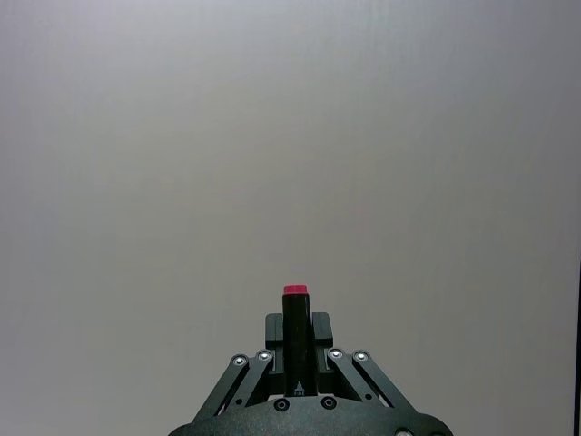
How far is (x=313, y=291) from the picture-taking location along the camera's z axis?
40.8 cm

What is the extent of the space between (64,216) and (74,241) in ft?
0.107

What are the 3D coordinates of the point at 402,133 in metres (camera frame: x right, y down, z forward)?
(0.124, -0.096, 0.401)

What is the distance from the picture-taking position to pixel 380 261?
1.330ft

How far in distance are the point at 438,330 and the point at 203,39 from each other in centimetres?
41.9

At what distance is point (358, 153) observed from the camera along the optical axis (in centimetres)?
40.2

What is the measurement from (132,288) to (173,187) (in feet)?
0.437

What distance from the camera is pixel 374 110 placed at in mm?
398

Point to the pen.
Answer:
(295,319)

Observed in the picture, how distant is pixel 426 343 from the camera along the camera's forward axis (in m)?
0.386

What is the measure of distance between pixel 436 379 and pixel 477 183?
0.216 metres

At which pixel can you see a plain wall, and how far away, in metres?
[291,136], 0.405 metres

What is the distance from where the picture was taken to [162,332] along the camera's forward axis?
427 millimetres

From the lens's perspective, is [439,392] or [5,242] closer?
[439,392]

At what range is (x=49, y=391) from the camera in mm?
454

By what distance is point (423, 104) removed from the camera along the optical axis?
0.398 metres

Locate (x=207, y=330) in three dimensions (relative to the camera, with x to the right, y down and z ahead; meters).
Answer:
(-0.100, 0.132, 0.420)
